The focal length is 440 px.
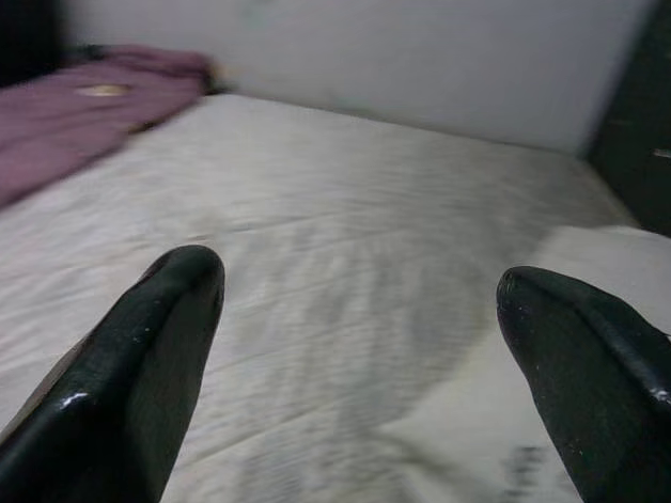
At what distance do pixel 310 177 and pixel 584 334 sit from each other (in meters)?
0.955

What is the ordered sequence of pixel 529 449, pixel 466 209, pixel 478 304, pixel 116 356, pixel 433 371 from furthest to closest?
pixel 466 209, pixel 478 304, pixel 433 371, pixel 529 449, pixel 116 356

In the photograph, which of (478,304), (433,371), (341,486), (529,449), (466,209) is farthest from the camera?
(466,209)

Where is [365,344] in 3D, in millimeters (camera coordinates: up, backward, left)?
(-126, -588, -41)

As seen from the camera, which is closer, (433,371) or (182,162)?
(433,371)

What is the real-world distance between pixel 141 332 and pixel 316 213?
810mm

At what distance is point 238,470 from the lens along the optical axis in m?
0.425

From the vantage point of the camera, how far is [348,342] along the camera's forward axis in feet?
1.927

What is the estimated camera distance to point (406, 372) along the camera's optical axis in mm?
557

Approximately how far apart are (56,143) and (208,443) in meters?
0.809

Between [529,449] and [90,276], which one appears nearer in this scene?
[529,449]

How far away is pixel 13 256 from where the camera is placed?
65.6 cm

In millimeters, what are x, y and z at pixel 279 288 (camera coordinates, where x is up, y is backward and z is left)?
(-57, -662, 86)

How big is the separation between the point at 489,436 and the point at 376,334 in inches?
9.73

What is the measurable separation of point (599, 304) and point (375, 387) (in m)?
0.482

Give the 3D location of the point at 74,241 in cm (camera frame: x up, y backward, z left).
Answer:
(1.5, -70.4, 42.4)

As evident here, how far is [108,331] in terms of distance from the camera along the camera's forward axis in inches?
2.54

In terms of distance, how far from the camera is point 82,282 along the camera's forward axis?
62.5 cm

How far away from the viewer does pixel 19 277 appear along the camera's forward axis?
0.622 m

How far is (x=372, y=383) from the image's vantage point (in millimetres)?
533

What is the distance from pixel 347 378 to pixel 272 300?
17.1 centimetres

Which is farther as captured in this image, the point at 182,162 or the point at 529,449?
the point at 182,162

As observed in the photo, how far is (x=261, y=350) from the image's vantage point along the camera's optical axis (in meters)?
0.556
